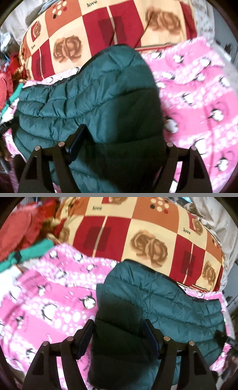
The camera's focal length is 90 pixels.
In the actual world, the point at (161, 73) is how far from the point at (113, 103)?
A) 10 in
B) 27 in
C) 6 in
D) 16 in
A
Give the 3D distance separating the point at (96, 35) and the point at (58, 56).
A) 9 in
B) 19 in
A
What depth does the camera see the point at (141, 48) at?
A) 13 in
B) 9 in
A
Need the closer of the point at (63, 62) and the point at (113, 103) to the camera.
A) the point at (63, 62)
B) the point at (113, 103)
B
